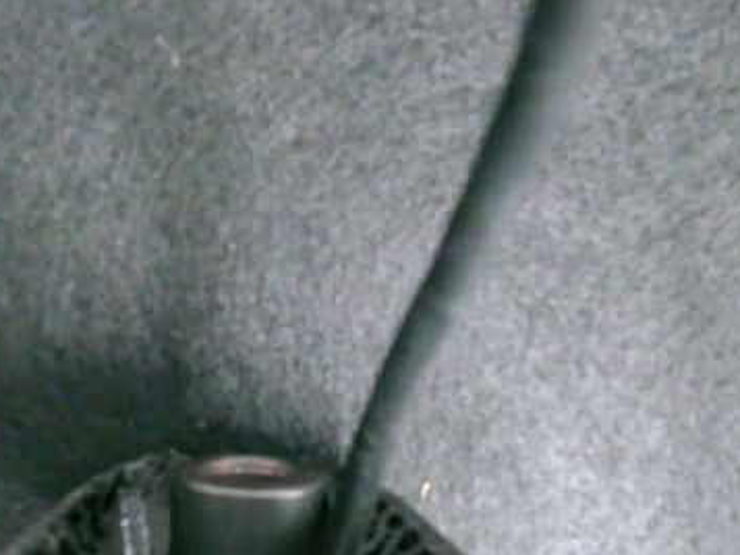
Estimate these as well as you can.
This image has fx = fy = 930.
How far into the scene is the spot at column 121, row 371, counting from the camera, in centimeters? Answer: 11.6 centimeters.
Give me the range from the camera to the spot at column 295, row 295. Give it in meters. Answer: 0.117 meters.
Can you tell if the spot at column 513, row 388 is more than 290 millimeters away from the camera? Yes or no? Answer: No.
